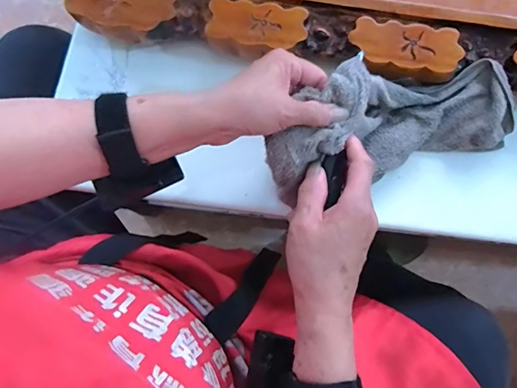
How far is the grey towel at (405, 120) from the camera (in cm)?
39.8
